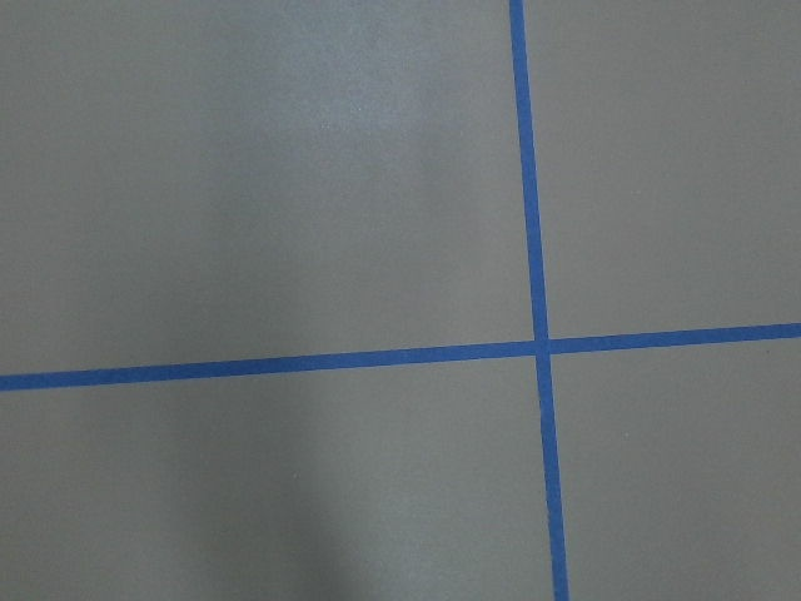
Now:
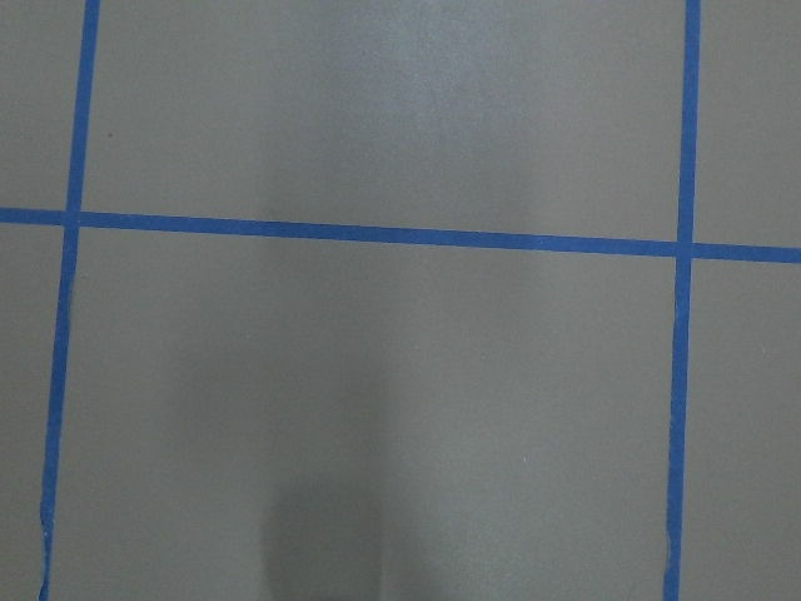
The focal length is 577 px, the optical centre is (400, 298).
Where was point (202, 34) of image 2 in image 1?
[42, 179]
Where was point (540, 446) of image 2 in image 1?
[426, 557]
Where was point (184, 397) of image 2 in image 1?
[56, 559]
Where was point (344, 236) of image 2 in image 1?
[210, 371]
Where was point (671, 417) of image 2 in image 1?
[548, 511]
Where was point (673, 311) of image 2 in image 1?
[539, 407]
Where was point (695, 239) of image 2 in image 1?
[551, 336]
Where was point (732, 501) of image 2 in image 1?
[614, 584]
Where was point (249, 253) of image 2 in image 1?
[112, 400]
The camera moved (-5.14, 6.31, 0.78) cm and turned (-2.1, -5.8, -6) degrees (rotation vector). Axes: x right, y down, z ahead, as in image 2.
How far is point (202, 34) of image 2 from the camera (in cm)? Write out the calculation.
In image 1: (42, 179)
Lens distortion: small
With the camera's turn undone = (42, 179) rotated by (2.1, 5.8, 6) degrees = (130, 132)
Disparity in y = 132 - 34 = 98 px
Pixels from centre = 132 - 298 = -166 px
Depth = (focal length · move down - pixels from centre · move ahead) / disparity = (577 · 6.31 - (-166) · 0.78) / 98 = (3640.87 - (-129.48)) / 98 = 3770.35 / 98 = 38.5 cm
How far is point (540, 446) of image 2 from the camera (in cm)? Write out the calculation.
In image 1: (426, 557)
Lens distortion: small
With the camera's turn undone = (426, 557) rotated by (2.1, 5.8, 6) degrees = (458, 538)
Disparity in y = 538 - 446 = 92 px
Pixels from centre = 538 - 298 = 240 px
Depth = (focal length · move down - pixels from centre · move ahead) / disparity = (577 · 6.31 - 240 · 0.78) / 92 = (3640.87 - 187.2) / 92 = 3453.67 / 92 = 37.5 cm
